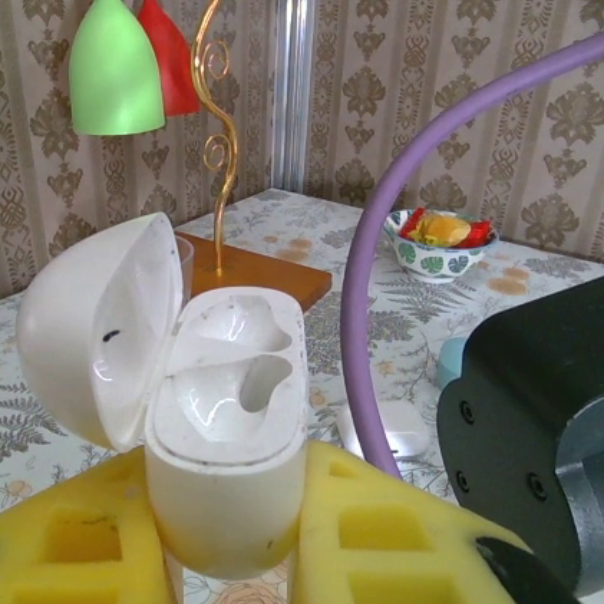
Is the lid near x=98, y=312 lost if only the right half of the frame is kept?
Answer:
yes
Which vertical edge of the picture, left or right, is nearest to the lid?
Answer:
left
